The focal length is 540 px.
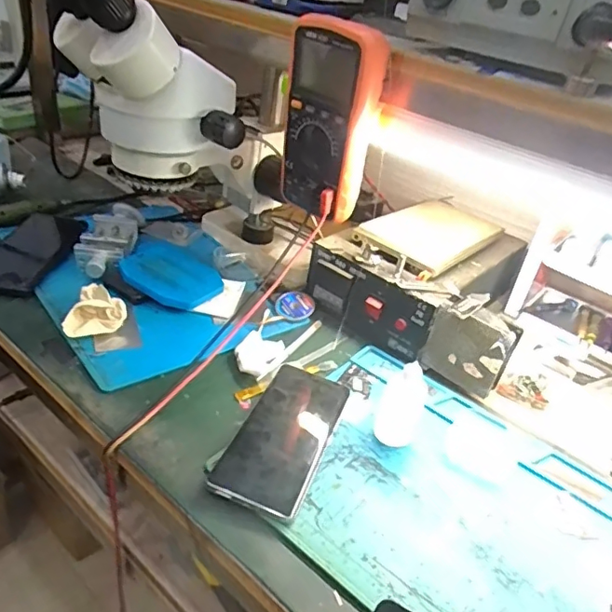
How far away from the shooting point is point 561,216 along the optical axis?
0.68m

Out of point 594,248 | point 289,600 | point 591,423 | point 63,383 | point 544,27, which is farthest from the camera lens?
point 594,248

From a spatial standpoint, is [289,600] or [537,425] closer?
[289,600]

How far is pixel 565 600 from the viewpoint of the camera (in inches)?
15.03

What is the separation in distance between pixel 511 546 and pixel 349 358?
0.24m

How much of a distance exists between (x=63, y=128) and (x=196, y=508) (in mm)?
868

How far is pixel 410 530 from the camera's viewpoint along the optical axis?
412mm

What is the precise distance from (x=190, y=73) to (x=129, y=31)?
2.47 inches

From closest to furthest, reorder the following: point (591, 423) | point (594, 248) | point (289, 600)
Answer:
point (289, 600), point (591, 423), point (594, 248)

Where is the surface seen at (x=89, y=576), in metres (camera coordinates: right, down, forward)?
(-0.434, 0.542, 1.075)

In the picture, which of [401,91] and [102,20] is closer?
[102,20]

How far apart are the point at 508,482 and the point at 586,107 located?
0.31 metres

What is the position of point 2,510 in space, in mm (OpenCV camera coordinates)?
(-616, 416, 1088)

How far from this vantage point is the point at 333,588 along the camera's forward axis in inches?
14.54

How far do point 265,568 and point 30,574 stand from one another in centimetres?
95.4

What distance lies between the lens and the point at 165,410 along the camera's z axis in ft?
1.58

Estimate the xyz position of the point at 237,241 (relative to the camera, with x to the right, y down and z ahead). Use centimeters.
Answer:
(-9.6, -8.9, 74.7)

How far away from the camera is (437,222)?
693 mm

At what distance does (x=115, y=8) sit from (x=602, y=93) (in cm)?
38.4

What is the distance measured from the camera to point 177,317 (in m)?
0.59

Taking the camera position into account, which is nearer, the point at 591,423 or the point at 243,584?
the point at 243,584

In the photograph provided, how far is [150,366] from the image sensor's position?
1.737 feet

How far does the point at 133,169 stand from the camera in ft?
1.75
